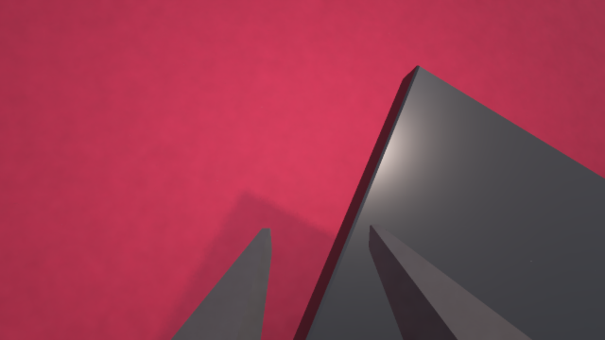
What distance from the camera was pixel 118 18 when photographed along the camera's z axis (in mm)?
913

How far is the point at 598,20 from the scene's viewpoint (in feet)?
5.083

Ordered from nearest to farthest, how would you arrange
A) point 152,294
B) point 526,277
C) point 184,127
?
point 526,277 → point 152,294 → point 184,127

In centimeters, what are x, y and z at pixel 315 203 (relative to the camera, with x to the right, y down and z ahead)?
(4.8, 12.5, 92.2)

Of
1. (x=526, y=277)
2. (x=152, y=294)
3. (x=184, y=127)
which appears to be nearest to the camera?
(x=526, y=277)

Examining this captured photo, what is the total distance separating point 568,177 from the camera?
266 mm

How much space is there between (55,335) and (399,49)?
5.285ft

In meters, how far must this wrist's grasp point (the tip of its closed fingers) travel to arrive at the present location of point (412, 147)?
0.143

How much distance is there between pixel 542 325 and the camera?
8.74 inches

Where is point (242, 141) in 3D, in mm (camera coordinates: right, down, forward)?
(-222, -107, 914)

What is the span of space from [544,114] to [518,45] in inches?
15.87

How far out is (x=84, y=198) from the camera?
771mm

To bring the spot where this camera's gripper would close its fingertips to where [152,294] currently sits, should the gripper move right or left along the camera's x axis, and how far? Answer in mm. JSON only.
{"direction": "left", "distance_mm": 469}

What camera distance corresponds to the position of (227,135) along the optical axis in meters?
0.907

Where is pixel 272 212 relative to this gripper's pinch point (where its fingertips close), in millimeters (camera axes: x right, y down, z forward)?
(-117, 112, 741)

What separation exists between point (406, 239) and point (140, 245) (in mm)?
842

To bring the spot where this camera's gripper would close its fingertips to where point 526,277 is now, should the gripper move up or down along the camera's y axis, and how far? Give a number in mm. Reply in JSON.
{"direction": "down", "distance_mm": 61}

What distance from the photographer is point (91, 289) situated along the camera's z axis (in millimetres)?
727

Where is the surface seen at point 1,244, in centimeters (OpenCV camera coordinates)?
(-86.0, 21.2, 70.5)

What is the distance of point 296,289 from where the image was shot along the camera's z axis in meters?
0.845

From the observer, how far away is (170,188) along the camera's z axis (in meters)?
0.829

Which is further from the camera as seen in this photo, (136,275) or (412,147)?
(136,275)

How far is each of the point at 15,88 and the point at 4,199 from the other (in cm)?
36.0

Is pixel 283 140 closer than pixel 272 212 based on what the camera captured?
No

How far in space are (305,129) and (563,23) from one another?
176.9 centimetres

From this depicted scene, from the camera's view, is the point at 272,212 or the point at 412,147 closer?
the point at 412,147

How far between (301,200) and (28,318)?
842mm
